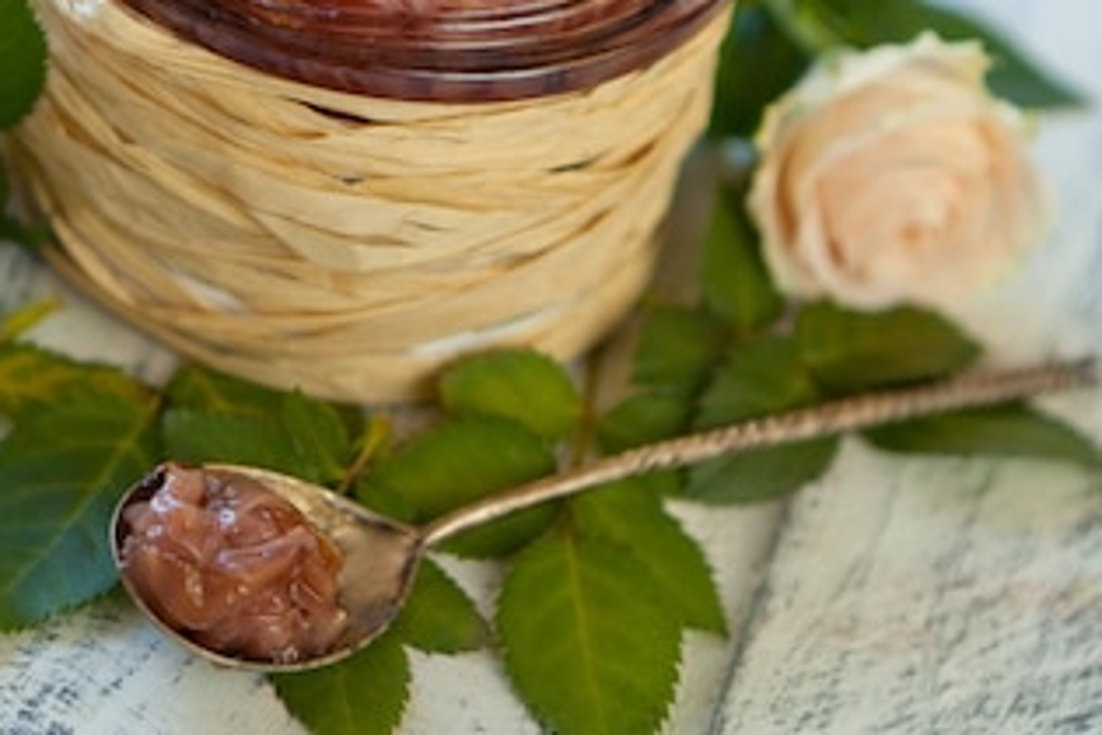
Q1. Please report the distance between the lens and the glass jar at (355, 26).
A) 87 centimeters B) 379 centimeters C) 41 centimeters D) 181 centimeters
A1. C)

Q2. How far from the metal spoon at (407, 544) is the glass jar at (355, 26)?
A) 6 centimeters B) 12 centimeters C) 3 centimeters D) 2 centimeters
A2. A)

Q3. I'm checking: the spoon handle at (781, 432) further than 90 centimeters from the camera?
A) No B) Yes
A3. A)

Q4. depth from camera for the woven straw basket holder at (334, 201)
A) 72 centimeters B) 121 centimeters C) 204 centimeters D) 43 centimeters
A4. D)

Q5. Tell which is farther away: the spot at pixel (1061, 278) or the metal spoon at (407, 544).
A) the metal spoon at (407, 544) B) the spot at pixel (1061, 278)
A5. B)

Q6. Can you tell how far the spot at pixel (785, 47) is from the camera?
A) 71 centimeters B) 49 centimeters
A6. B)

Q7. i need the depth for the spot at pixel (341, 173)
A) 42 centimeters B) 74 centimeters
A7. A)

